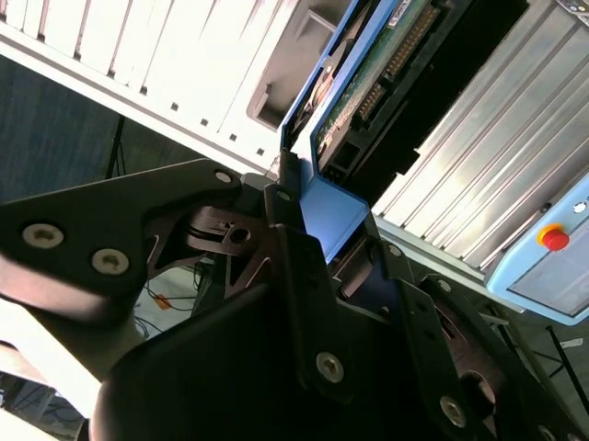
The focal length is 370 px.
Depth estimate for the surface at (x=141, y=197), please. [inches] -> It's about 3.4 in away.
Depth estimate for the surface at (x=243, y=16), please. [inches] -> It's about 15.5 in away.
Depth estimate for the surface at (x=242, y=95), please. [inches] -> It's about 17.3 in away.
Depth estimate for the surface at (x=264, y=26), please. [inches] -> It's about 15.7 in away.
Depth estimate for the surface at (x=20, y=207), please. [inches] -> It's about 2.7 in away.
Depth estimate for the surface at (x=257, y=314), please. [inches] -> It's about 3.0 in away.
